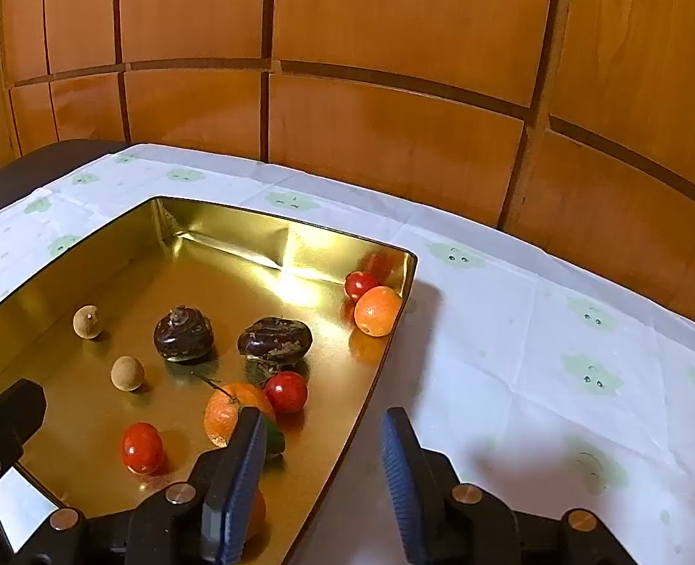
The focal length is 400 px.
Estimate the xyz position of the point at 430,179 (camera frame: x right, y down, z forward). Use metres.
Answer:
(0.112, -0.140, 0.518)

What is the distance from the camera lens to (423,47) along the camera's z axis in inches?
16.63

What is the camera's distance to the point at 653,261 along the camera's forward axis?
41.1 centimetres

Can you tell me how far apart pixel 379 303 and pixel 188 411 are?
0.157 metres

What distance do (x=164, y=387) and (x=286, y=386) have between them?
9.2 cm

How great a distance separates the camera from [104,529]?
0.060 m

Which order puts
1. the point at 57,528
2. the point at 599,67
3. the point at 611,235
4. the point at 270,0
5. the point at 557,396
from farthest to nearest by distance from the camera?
the point at 270,0 > the point at 611,235 > the point at 599,67 > the point at 557,396 > the point at 57,528

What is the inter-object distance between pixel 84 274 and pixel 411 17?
18.17 inches

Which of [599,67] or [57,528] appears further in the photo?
[599,67]

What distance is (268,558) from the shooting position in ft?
0.553

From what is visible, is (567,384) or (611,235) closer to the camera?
(567,384)

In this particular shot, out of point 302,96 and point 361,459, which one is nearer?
point 361,459

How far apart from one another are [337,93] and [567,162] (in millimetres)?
316

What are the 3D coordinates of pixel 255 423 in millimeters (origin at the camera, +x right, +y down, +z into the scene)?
(-25, 39, 103)

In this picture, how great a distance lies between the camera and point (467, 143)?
468 mm

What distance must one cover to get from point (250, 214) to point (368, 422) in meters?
0.214

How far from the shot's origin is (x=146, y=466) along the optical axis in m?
0.183

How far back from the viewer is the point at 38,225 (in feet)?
1.378

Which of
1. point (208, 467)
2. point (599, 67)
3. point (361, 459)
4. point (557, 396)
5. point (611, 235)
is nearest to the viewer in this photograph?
point (208, 467)

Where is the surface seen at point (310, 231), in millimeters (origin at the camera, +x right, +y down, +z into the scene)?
(-31, -44, 340)

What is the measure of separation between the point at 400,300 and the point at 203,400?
159mm

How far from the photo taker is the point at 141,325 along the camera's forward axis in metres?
0.292

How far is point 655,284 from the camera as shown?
42.2 centimetres
